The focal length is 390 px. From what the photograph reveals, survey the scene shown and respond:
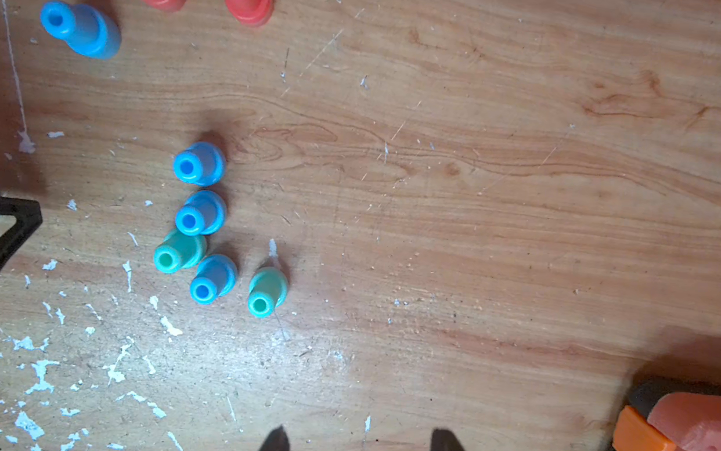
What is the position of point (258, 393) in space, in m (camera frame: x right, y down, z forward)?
(-0.077, 0.118, 0.293)

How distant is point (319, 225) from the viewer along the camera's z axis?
0.886ft

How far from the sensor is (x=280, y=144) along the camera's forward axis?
0.259 m

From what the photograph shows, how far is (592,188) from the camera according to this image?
0.271 metres

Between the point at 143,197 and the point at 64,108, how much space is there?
0.068 m

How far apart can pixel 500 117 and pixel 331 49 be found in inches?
4.61

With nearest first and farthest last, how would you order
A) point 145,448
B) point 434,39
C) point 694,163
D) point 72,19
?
point 72,19, point 434,39, point 694,163, point 145,448

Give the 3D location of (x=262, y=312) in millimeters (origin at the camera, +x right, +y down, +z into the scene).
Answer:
(-62, 51, 244)

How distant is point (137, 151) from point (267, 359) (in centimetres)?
16.0

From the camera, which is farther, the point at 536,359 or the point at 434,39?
the point at 536,359

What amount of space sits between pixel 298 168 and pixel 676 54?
257mm

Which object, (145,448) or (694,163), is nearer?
(694,163)

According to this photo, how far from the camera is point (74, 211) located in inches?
10.35

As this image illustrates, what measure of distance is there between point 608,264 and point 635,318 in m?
0.048

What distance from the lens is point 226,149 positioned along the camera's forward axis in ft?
0.847

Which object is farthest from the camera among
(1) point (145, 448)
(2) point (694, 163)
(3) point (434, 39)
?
(1) point (145, 448)

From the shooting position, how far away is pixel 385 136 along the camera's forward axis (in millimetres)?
260

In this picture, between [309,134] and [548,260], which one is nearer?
[309,134]

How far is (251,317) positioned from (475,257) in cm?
16.6

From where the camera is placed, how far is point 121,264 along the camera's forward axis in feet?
0.890

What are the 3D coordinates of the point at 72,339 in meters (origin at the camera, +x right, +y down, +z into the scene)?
(-0.207, 0.077, 0.280)

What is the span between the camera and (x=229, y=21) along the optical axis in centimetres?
24.3

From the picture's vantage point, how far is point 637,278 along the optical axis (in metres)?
0.285
